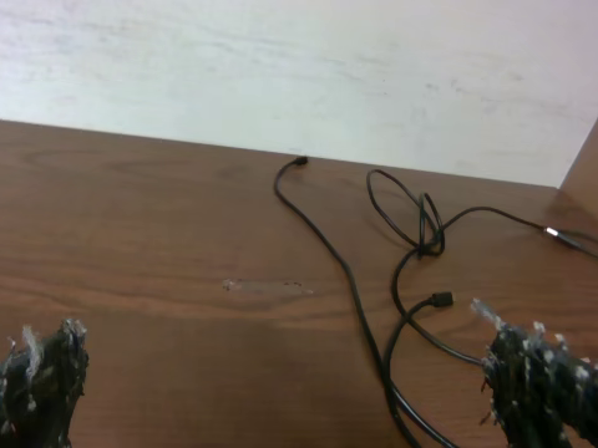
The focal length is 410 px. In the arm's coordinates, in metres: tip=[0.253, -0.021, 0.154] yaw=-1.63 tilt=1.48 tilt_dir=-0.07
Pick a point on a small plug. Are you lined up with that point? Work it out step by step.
Small plug: pixel (440, 298)
Where the gripper would land if lowered vertically: below the image
Offset right in the image ~ 0.174 m
Offset up in the image ~ 0.231 m
Image right, in the arm's axes = (cos(yaw), sin(yaw)) = (cos(-1.63), sin(-1.63)) = (-0.059, -0.998)
Image up, in the arm's axes = (-sin(yaw), cos(yaw)) = (0.998, -0.059)
Move = offset right * image right + offset up * image up = 0.174 * (-0.059, -0.998) + 0.231 * (0.998, -0.059) = (0.220, -0.187) m
Target = tip + move = (0.253, -0.021) + (0.220, -0.187) = (0.473, -0.208) m
Length of the move = sqrt(0.220**2 + (-0.187)**2) = 0.289 m
Lined up (within 0.02 m)? 0.289 >= 0.02, so no
